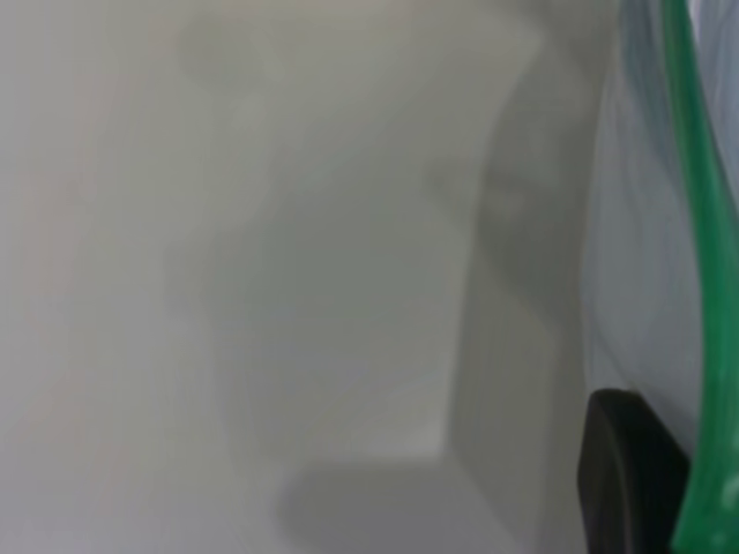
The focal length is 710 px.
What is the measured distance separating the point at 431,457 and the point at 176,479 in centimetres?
7.8

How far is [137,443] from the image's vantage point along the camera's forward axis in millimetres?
220

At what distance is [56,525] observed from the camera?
214 mm

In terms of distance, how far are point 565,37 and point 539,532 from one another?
0.550 feet

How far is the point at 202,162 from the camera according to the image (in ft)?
0.801

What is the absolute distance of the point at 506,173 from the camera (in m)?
0.240

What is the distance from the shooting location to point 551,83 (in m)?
0.248

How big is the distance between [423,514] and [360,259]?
0.082 m

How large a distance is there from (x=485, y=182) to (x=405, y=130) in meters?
0.033

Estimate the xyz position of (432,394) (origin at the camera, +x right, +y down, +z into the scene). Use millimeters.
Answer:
(17, 34, 222)

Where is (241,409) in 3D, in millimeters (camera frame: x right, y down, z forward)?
(-42, 39, 222)

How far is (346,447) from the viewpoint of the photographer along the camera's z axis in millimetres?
218

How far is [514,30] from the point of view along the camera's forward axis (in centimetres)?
25.4

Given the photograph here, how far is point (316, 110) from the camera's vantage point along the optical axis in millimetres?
248

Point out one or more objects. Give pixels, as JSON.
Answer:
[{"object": "green strip", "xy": [703, 289]}]
